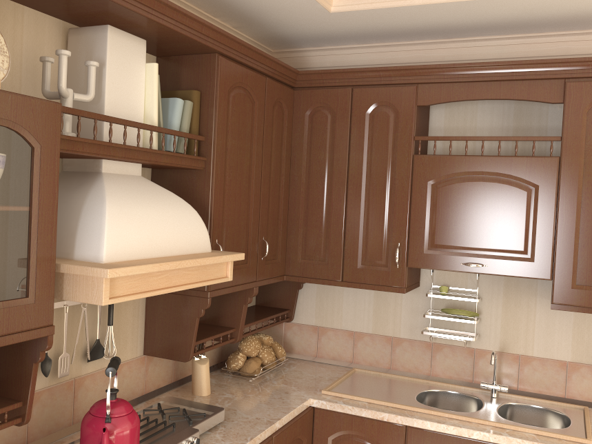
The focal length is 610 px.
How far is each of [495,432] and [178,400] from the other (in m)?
1.23

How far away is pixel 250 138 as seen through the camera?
262cm

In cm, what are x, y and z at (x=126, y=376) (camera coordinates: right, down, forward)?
(-67, 61, 240)

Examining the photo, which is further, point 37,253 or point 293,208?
point 293,208

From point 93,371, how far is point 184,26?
1.28 m

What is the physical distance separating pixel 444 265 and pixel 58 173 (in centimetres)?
172

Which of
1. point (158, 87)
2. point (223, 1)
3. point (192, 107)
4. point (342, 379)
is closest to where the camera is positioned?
point (158, 87)

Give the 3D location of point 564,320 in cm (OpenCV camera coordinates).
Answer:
(122, 45, 280)

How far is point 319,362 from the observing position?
10.7 feet

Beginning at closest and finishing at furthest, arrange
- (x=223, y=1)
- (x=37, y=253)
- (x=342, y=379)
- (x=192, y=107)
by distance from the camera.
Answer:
(x=37, y=253) → (x=192, y=107) → (x=223, y=1) → (x=342, y=379)

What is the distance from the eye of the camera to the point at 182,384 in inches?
108

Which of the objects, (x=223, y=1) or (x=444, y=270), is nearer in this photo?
(x=223, y=1)

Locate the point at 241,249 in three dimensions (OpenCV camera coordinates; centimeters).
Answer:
(-23, 12, 261)

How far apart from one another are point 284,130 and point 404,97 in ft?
1.91

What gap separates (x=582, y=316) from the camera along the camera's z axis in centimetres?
277

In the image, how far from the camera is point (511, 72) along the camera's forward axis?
2.58m

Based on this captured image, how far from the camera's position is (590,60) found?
2437mm

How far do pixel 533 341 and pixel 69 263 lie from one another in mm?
2130

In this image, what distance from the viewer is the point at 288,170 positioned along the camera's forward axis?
9.79ft

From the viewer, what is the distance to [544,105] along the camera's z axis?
282 centimetres

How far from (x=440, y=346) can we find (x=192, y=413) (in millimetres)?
1336

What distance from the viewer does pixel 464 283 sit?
297 cm

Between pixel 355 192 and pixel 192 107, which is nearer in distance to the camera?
pixel 192 107
